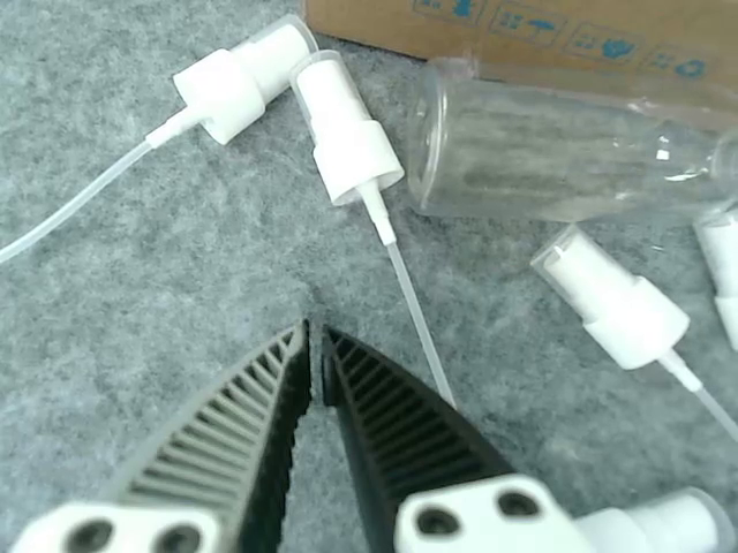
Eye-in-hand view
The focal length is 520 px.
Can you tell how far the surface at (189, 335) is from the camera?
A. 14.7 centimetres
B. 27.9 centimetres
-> A. 14.7 centimetres
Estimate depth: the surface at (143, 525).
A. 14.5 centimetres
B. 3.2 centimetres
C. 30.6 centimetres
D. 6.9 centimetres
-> D. 6.9 centimetres
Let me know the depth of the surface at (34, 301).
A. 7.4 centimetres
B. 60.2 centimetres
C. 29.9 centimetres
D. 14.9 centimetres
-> D. 14.9 centimetres
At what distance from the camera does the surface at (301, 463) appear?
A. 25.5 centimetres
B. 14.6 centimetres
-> B. 14.6 centimetres
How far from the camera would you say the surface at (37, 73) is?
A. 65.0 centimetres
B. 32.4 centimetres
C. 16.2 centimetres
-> C. 16.2 centimetres
